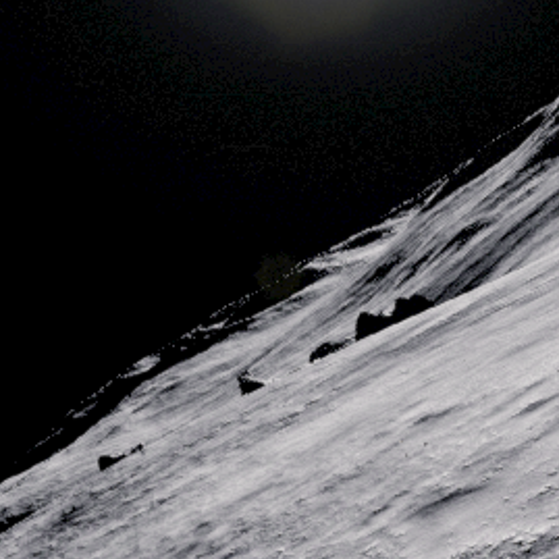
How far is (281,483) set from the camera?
533 inches

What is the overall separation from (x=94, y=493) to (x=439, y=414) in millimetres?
36748

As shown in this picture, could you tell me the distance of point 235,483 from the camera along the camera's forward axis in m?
17.2

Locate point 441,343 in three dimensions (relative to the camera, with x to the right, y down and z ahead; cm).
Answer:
(451, 199, 1867)

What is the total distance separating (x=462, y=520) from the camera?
590 cm

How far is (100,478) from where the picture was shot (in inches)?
1900

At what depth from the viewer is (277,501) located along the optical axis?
1217cm

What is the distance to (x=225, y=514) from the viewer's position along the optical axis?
14.1 metres

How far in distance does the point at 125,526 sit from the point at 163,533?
20.7 ft

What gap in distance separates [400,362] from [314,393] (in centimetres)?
583

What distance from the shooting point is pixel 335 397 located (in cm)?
2103

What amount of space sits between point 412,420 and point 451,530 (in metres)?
5.79

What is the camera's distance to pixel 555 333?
448 inches

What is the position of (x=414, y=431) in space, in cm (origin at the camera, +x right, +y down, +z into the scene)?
(221, 258, 1070)

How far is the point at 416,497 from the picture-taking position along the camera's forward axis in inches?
292

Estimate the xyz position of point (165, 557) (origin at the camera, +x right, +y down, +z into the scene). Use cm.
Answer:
(-254, 622, 1373)
